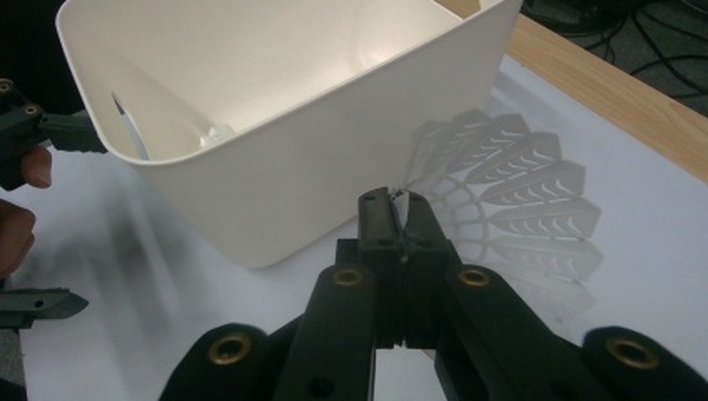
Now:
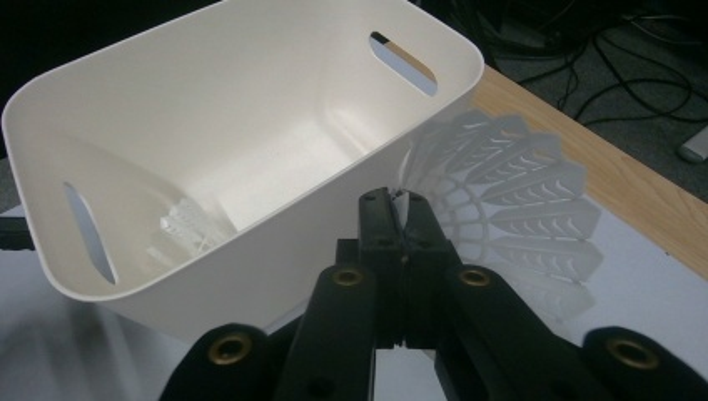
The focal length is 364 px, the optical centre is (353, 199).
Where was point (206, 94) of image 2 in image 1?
[244, 24]
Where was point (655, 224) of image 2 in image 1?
[707, 169]
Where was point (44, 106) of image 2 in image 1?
[92, 17]
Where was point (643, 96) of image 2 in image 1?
[686, 73]
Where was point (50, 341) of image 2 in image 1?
[95, 260]
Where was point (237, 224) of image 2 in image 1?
hidden
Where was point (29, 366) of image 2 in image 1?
[76, 281]
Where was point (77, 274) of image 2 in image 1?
[130, 156]
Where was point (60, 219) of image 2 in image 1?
[111, 115]
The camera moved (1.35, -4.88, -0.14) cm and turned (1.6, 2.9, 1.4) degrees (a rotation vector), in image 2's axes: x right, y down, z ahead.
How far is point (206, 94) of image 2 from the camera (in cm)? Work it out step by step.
In image 1: (244, 24)
Lens distortion: small
With the camera's turn undone = (244, 24) rotated by (-1.6, -2.9, -1.4) degrees = (221, 36)
Shift in y = 36 - 94 = -58 px
Pixels from centre = 36 - 199 = -163 px
Depth = (focal length * move down - pixels from centre * move ahead) / shift = (364 * (-4.88) - (-163) * (-0.14)) / (-58) = (-1776.32 - 22.82) / (-58) = -1799.14 / (-58) = 31.0 cm
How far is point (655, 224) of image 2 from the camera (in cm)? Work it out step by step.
In image 1: (707, 169)
Lens distortion: small
With the camera's turn undone = (707, 169) rotated by (-1.6, -2.9, -1.4) degrees = (671, 172)
Shift in y = 172 - 224 = -52 px
Pixels from centre = 172 - 199 = -27 px
Depth = (focal length * move down - pixels from centre * move ahead) / shift = (364 * (-4.88) - (-27) * (-0.14)) / (-52) = (-1776.32 - 3.78) / (-52) = -1780.1 / (-52) = 34.2 cm
